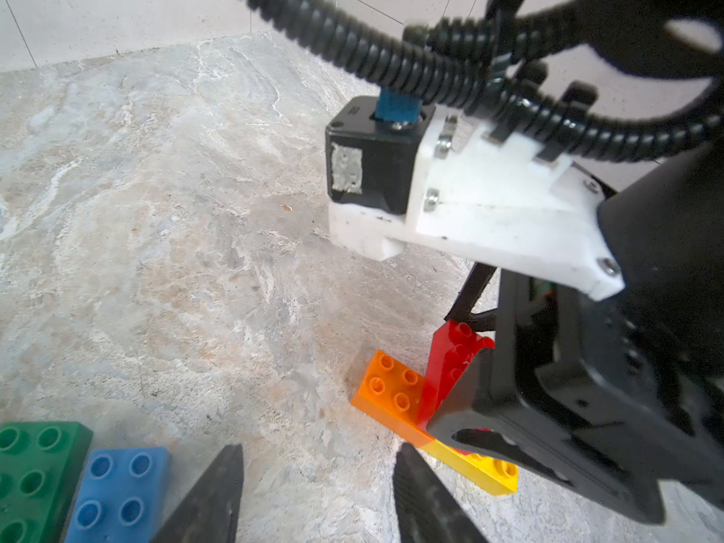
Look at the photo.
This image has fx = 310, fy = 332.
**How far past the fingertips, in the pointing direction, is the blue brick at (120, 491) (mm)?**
~22 millimeters

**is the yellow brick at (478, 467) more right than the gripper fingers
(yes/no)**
yes

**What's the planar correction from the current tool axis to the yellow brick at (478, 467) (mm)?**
85 millimeters to the right, 72 millimeters down

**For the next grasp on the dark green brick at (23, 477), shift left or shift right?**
left

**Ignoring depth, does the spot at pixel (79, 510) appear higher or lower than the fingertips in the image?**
lower

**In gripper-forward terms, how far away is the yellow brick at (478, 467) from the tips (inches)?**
~1.7 inches

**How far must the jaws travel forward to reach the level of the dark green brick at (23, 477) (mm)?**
~20 millimeters

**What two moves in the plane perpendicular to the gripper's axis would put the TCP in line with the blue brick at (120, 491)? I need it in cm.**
8.8 centimeters to the left, 5.5 centimeters down

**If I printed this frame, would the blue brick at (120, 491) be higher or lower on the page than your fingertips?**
lower

